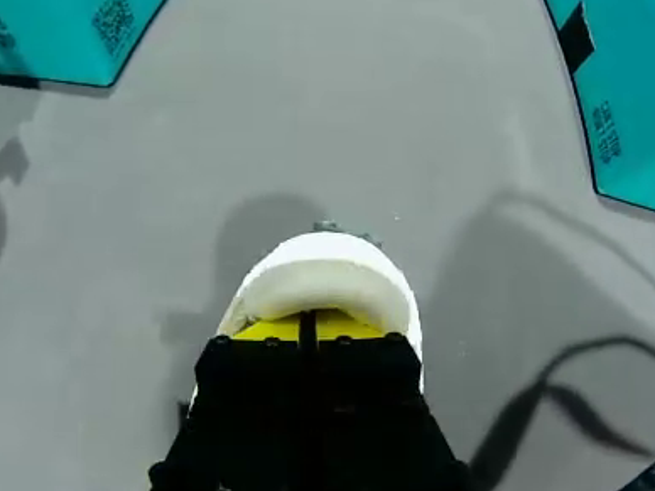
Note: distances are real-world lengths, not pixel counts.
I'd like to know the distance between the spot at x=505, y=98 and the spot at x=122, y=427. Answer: 36 centimeters
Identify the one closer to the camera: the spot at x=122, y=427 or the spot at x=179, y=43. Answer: the spot at x=122, y=427
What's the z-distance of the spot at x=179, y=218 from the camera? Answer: 21 centimeters
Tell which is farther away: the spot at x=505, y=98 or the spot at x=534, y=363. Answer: the spot at x=505, y=98
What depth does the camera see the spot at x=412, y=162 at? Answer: 23 centimeters
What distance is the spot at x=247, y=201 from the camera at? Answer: 21 centimeters
